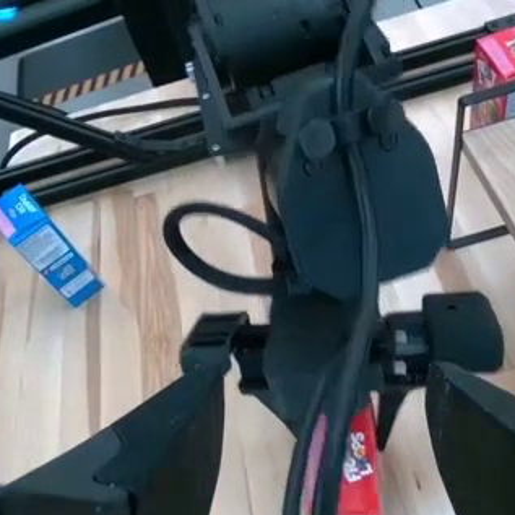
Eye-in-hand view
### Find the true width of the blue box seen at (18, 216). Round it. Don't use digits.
Four centimetres

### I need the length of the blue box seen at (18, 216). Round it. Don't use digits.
Fourteen centimetres

